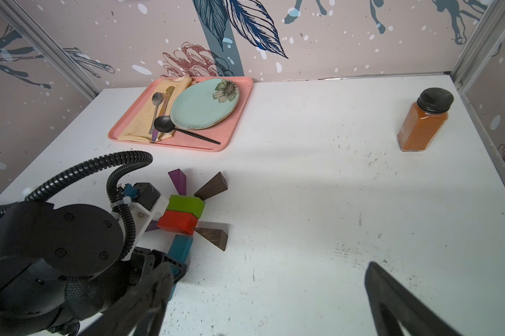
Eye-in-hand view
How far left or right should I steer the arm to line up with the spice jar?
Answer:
25.0 centimetres to the right or so.
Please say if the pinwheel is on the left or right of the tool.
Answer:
For the pinwheel, it's left.
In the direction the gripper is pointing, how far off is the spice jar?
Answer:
Still 24.7 centimetres.
